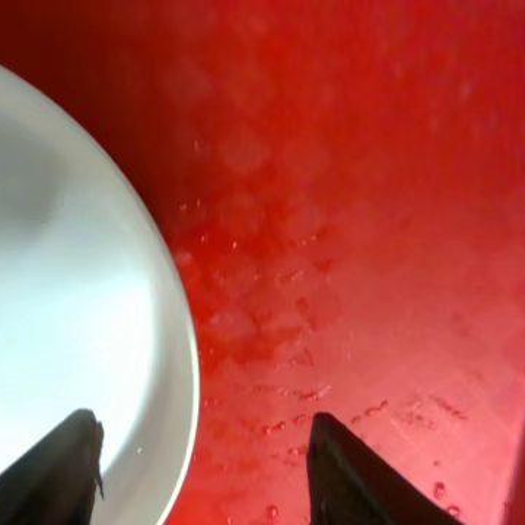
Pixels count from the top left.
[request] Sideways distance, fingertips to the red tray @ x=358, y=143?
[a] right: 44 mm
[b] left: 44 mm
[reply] a
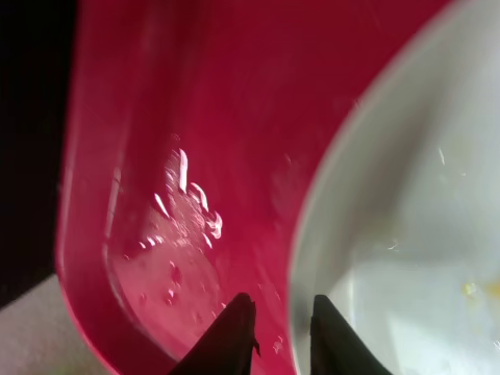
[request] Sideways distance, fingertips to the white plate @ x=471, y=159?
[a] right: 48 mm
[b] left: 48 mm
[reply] a
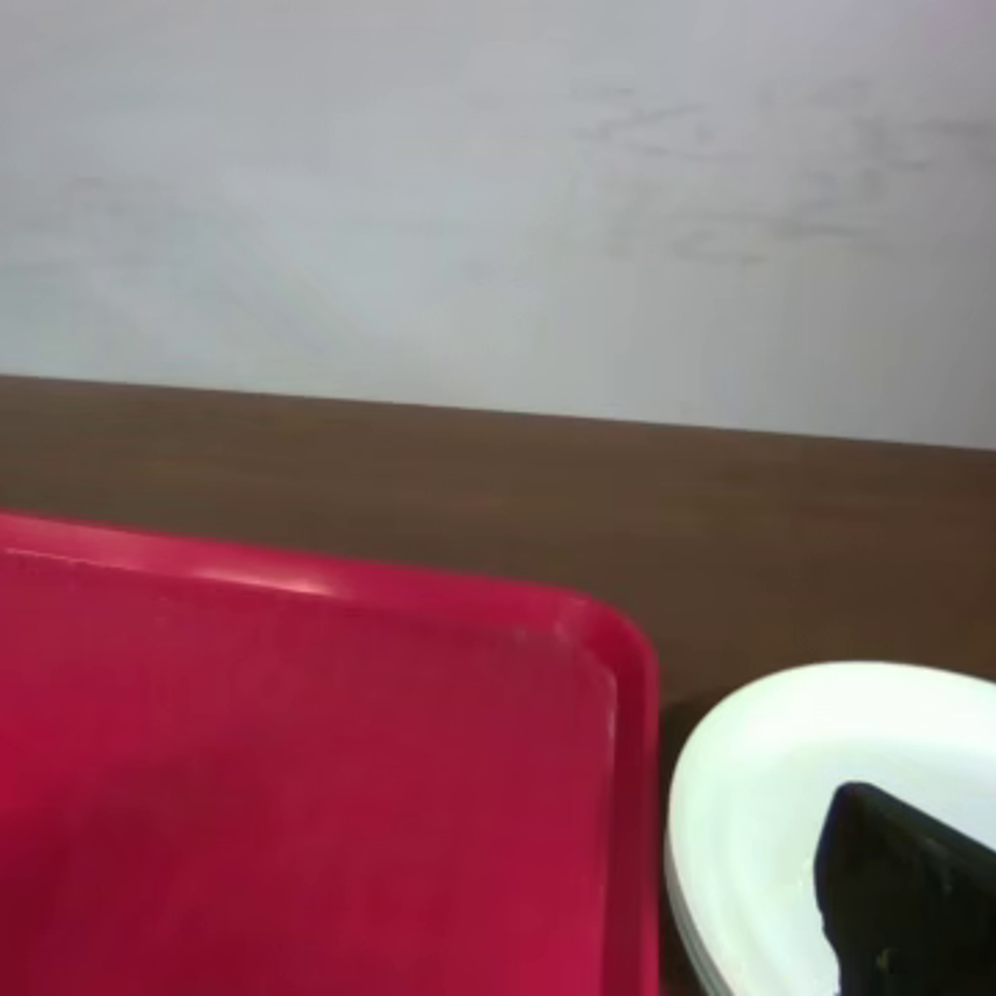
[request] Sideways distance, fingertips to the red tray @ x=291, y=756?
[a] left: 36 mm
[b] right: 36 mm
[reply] a
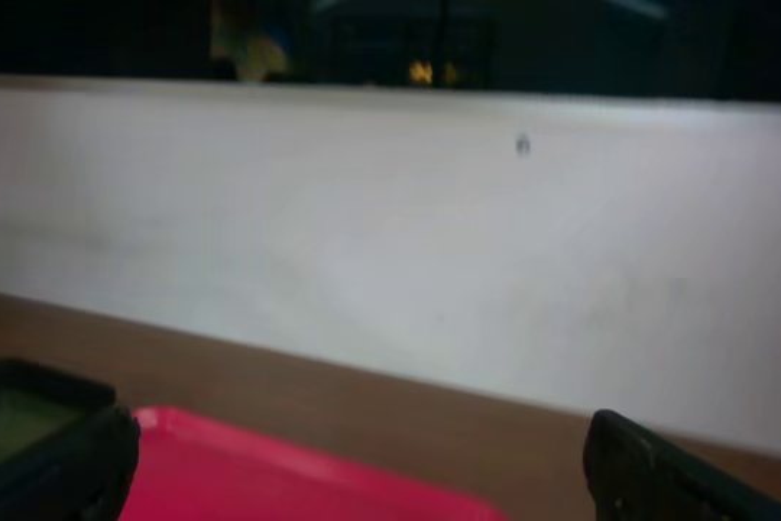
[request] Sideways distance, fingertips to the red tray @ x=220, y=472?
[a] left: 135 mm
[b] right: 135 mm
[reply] a
